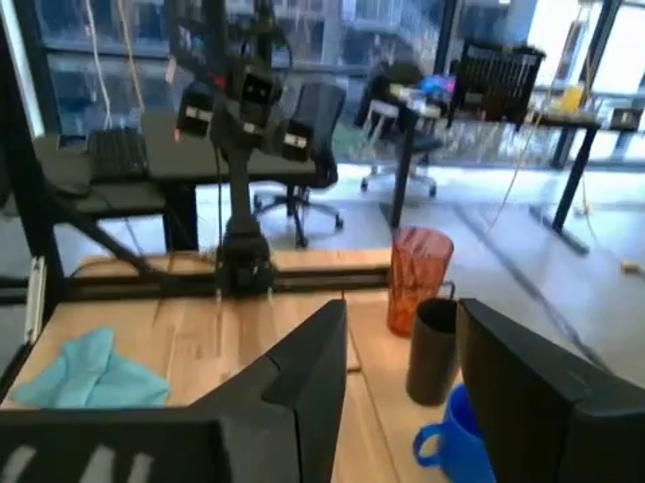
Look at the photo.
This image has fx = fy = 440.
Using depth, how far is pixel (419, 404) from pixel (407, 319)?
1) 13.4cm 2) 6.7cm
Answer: 1)
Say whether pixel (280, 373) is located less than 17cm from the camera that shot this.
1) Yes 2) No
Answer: 1)
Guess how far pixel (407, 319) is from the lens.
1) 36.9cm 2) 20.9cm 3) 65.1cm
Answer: 3)
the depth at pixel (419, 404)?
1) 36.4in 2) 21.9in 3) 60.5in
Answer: 2)
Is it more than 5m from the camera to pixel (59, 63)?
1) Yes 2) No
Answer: 2)
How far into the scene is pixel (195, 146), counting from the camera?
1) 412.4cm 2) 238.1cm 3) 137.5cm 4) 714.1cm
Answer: 3)
